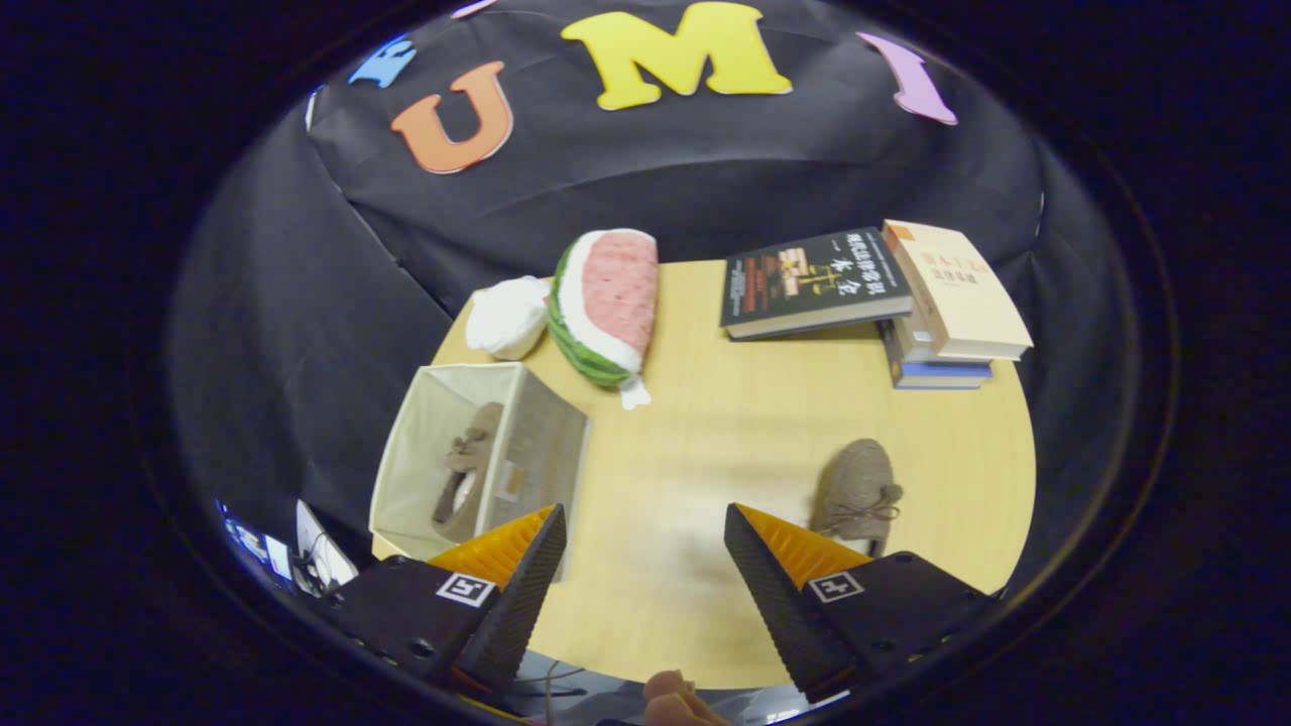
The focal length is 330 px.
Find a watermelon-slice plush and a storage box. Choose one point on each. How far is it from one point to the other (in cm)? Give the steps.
Watermelon-slice plush: pixel (607, 270), depth ≈ 43.0 cm
Storage box: pixel (545, 430), depth ≈ 33.2 cm
Difference across the image ≈ 23.8 cm
Depth difference = 43.0 − 33.2 = 9.8 cm
Distance = √(difference across the image² + depth difference²) = √(23.8² + 9.8²) = 25.7 cm
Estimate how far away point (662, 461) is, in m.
0.382
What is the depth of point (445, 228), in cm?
64.6
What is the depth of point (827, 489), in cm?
28.2
